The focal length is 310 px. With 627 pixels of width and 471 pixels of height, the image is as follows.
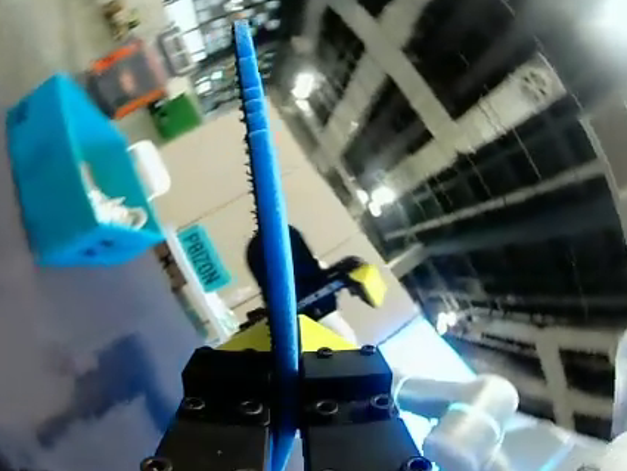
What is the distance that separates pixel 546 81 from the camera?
319.4 centimetres

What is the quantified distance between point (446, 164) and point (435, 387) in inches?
230.32

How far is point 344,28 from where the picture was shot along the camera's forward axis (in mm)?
5762

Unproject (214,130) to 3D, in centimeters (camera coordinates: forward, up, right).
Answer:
(260.2, 93.7, -89.1)

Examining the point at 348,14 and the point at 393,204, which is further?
the point at 393,204

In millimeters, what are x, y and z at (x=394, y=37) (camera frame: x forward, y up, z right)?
(4985, 3732, 1647)

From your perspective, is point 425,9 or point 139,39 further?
point 425,9

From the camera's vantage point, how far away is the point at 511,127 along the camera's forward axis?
4.266 meters

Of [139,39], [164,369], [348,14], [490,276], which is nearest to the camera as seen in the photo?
[164,369]

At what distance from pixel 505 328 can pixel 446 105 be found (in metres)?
5.011

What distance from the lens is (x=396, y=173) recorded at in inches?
274.26

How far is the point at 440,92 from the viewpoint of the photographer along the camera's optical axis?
5084 mm

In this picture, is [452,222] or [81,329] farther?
[452,222]

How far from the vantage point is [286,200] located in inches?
99.74

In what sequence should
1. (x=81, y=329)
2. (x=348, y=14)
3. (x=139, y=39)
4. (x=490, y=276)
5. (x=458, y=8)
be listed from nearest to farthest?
(x=81, y=329)
(x=139, y=39)
(x=458, y=8)
(x=348, y=14)
(x=490, y=276)

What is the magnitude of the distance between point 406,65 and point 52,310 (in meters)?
6.265

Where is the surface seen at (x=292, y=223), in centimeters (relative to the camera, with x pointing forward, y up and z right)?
(247.7, 9.3, -16.4)

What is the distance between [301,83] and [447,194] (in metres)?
4.839

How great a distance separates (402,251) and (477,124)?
4105mm

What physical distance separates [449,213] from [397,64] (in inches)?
131.98

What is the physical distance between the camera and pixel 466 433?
391 millimetres

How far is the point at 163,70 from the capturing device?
2.871 metres

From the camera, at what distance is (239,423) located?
0.070 metres
